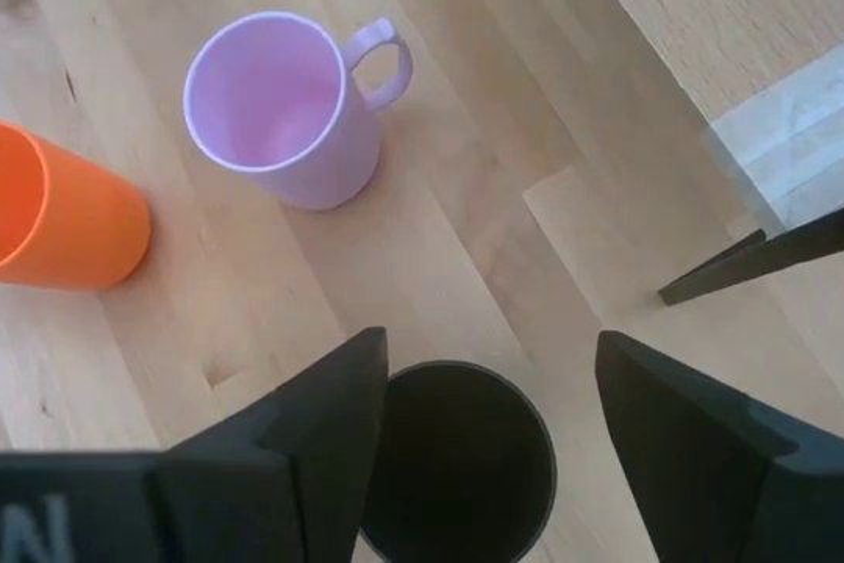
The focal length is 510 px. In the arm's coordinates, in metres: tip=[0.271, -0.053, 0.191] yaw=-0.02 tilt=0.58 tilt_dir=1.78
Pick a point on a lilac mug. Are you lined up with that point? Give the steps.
Lilac mug: at (278, 111)
Going straight down, the gripper lands at: (511, 381)
Error right in the picture ≈ -0.143 m
Error up in the picture ≈ 0.166 m
Picture right, in the arm's axes = (cos(yaw), sin(yaw)) = (cos(-0.02), sin(-0.02)) = (1.000, -0.020)
Picture up, in the arm's axes = (-sin(yaw), cos(yaw)) = (0.020, 1.000)
Move = error right × picture right + error up × picture up = -0.143 × (1.000, -0.020) + 0.166 × (0.020, 1.000) = (-0.140, 0.169) m
New position = tip + move = (0.271, -0.053) + (-0.140, 0.169) = (0.131, 0.116) m
Distance to move = √((-0.140)² + 0.169²) = 0.219 m
Lined up (within 0.02 m)? 0.219 ≥ 0.02, so no
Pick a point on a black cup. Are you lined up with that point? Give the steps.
Black cup: at (480, 521)
Going straight down, the gripper lands at: (511, 381)
Error right in the picture ≈ -0.011 m
Error up in the picture ≈ -0.054 m
Picture right, in the arm's axes = (cos(yaw), sin(yaw)) = (cos(-0.02), sin(-0.02)) = (1.000, -0.020)
Picture up, in the arm's axes = (-sin(yaw), cos(yaw)) = (0.020, 1.000)
Move = error right × picture right + error up × picture up = -0.011 × (1.000, -0.020) + (-0.054) × (0.020, 1.000) = (-0.012, -0.054) m
New position = tip + move = (0.271, -0.053) + (-0.012, -0.054) = (0.259, -0.107) m
Distance to move = √((-0.012)² + (-0.054)²) = 0.055 m
Lined up (within 0.02 m)? 0.055 ≥ 0.02, so no
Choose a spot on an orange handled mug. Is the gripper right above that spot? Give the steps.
Orange handled mug: at (49, 227)
Going straight down, the gripper lands at: (511, 381)
Error right in the picture ≈ -0.236 m
Error up in the picture ≈ 0.074 m
Picture right, in the arm's axes = (cos(yaw), sin(yaw)) = (cos(-0.02), sin(-0.02)) = (1.000, -0.020)
Picture up, in the arm's axes = (-sin(yaw), cos(yaw)) = (0.020, 1.000)
Move = error right × picture right + error up × picture up = -0.236 × (1.000, -0.020) + 0.074 × (0.020, 1.000) = (-0.235, 0.079) m
New position = tip + move = (0.271, -0.053) + (-0.235, 0.079) = (0.036, 0.026) m
Distance to move = √((-0.235)² + 0.079²) = 0.248 m
Lined up (within 0.02 m)? 0.248 ≥ 0.02, so no
